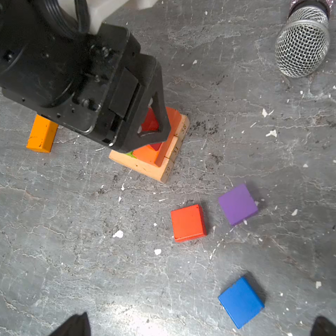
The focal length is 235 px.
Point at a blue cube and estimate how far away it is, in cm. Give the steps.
Position in the image: (241, 301)
Endpoints: (227, 312), (255, 291)
Size in pixels = √((255 − 227)² + (312 − 291)²) = 35 px
Physical size ≈ 3.0 cm
Distance = focal length × physical size / size in pixels = 235 × 3.0 / 35 = 20.1 cm
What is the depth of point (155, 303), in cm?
23.9
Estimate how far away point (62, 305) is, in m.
0.27
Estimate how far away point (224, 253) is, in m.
0.23
